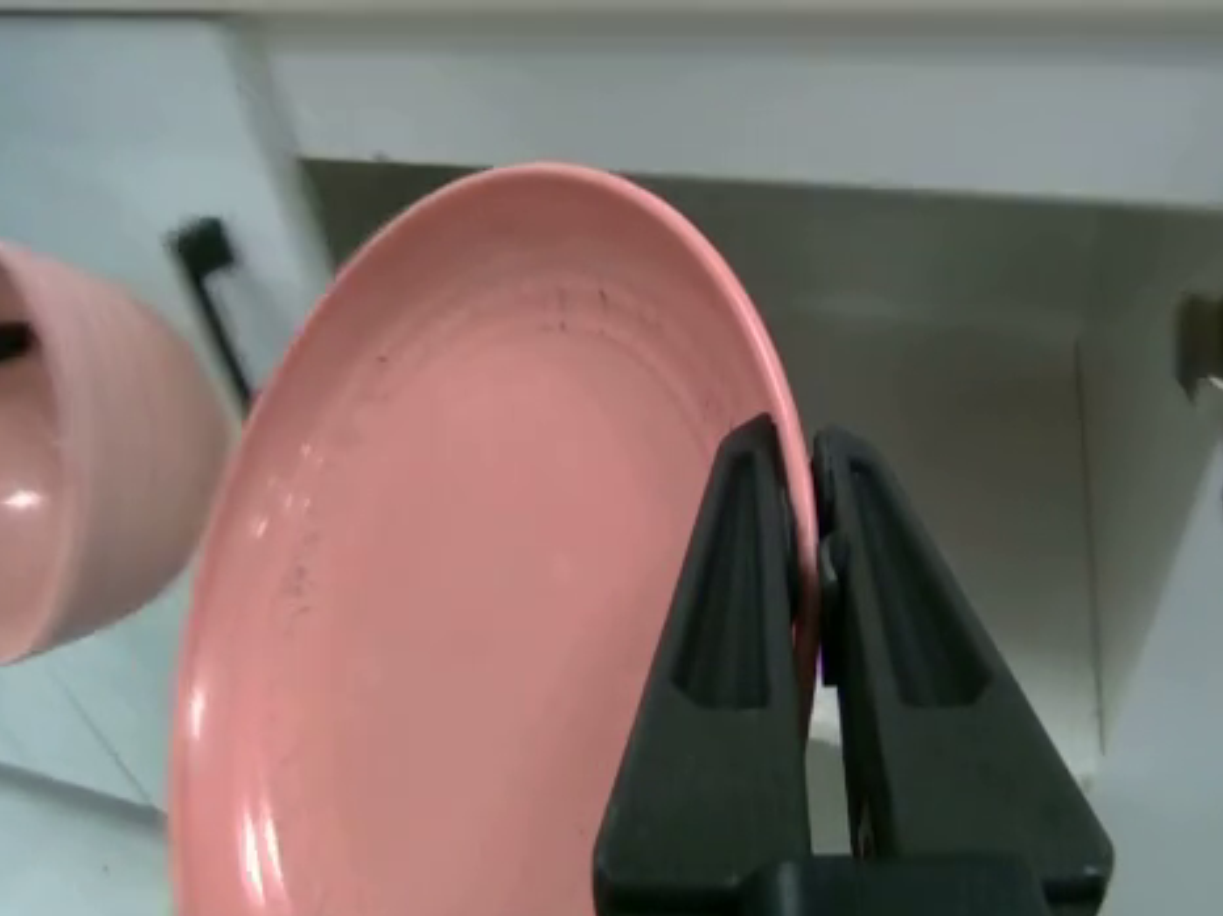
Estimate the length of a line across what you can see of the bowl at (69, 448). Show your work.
Physical size ≈ 13.9 cm
Opposite edges: (69, 266), (69, 641)
Size in the image = 641 - 266 = 375 px
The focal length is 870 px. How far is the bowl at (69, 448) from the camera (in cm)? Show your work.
Distance from the camera = focal length * physical size / size in the image = 870 * 13.9 / 375 = 32.2 cm
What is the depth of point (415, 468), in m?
0.19
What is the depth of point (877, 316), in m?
0.83
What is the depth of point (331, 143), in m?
0.34
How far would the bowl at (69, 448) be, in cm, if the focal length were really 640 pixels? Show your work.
Distance from the camera = focal length * physical size / size in the image = 640 * 13.9 / 375 = 23.7 cm
